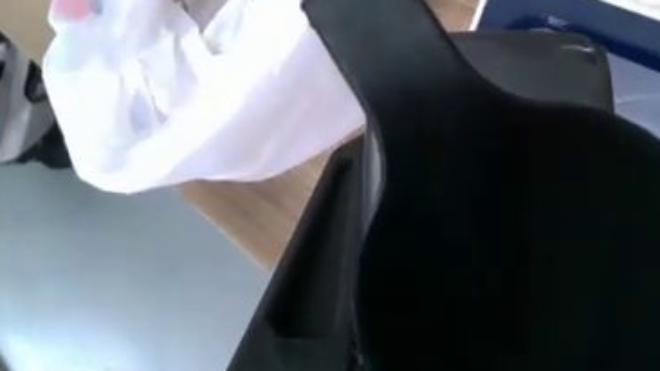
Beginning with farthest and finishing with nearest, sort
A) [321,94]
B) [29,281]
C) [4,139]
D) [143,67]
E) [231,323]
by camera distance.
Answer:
[29,281]
[4,139]
[231,323]
[143,67]
[321,94]

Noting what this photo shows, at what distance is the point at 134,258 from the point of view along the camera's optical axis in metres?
1.685

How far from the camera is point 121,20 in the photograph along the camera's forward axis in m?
0.344

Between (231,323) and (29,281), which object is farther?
(29,281)

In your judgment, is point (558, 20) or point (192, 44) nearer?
point (558, 20)

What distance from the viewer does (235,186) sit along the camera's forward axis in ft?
1.129

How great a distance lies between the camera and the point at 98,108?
31.3 centimetres

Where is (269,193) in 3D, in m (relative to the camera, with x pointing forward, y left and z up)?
(0.325, 0.031, -0.004)

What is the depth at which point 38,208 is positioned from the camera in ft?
6.808

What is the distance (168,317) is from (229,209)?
1310mm

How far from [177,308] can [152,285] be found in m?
0.122

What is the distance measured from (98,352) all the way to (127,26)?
160.8cm

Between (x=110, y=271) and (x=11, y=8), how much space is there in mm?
1298

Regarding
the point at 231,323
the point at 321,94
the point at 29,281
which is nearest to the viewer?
the point at 321,94

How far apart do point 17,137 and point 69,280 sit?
1.470ft

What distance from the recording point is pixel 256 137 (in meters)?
0.253

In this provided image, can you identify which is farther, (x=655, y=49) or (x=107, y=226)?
(x=107, y=226)

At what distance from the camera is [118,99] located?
32.0 centimetres

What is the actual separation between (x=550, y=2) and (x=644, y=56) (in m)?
0.030

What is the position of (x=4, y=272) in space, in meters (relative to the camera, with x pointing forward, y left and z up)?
(2.188, 1.104, -0.301)

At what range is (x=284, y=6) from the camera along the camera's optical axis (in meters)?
0.227

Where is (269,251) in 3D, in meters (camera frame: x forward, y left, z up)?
(0.322, 0.031, -0.035)

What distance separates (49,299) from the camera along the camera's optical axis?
6.449 ft
